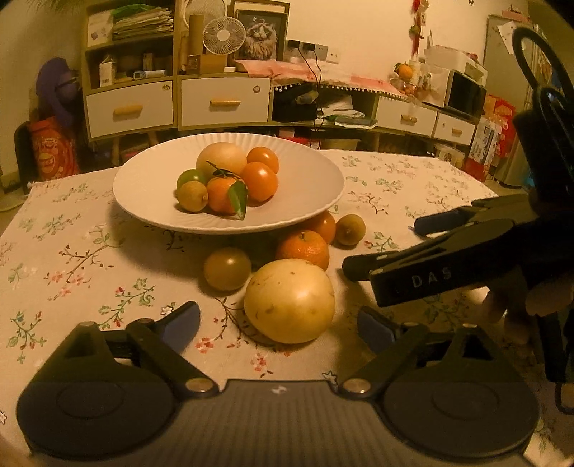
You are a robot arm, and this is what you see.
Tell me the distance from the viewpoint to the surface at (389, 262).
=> 145 mm
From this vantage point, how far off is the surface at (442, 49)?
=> 1081 mm
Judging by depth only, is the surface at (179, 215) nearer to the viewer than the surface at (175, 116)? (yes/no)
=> yes
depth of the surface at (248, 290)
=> 146 mm
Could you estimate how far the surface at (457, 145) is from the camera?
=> 1468 mm
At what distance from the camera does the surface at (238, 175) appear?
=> 246 mm
